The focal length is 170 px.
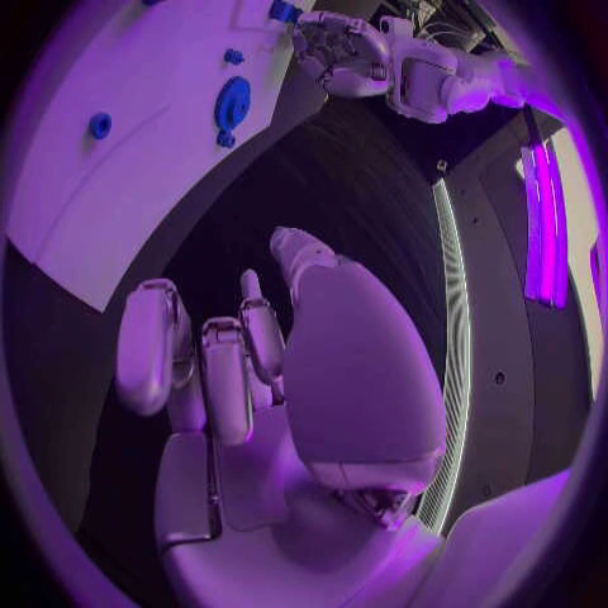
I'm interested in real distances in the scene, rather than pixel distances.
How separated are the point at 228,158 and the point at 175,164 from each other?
139 mm

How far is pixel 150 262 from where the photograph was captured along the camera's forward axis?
192 mm

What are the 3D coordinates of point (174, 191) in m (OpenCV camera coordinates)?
(-0.161, -0.116, 0.167)

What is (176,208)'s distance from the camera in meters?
0.198

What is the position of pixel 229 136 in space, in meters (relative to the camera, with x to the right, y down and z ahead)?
(-0.097, -0.188, 0.184)

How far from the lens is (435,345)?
989 mm

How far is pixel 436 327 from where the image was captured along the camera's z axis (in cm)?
103.0

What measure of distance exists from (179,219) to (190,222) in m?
0.038

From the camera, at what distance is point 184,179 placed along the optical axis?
17.2 centimetres

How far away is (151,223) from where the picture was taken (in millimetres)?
155

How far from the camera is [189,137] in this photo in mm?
136

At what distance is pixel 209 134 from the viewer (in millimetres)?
163

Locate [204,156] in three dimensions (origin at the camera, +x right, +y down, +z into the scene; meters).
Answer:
(-0.132, -0.165, 0.183)

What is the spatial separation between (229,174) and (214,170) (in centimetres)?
6.3

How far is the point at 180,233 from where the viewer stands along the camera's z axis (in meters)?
0.240
